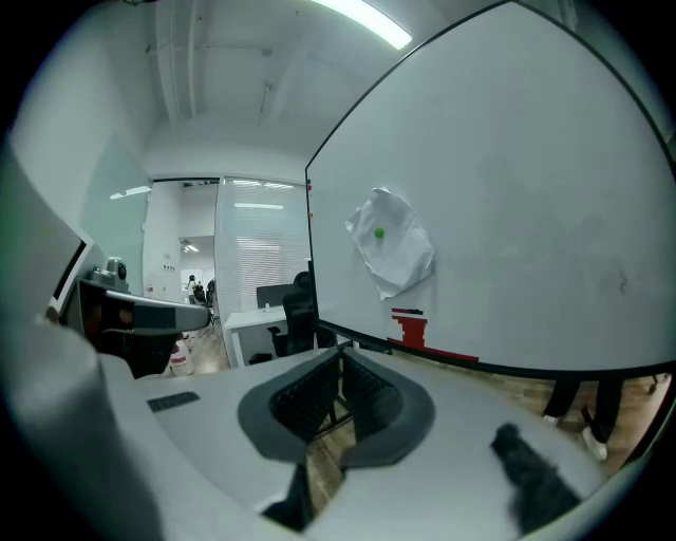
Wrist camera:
> how about point (356,242), is it farther than 22 centimetres from the camera
Reply YES or NO.
YES
> Pick the farther one: point (225,209) or the paper at (394,252).
point (225,209)
> depth from camera for point (220,193)
155.9 centimetres
> Based on this photo, what's the distance between point (220,193) and the paper at (394,252)?
215.5 centimetres
> Distance from camera to point (202,309): does it exceed 20 centimetres? Reply YES or NO.
NO
> Which of these is closer to the viewer: point (237,216) or point (203,204)?
point (237,216)
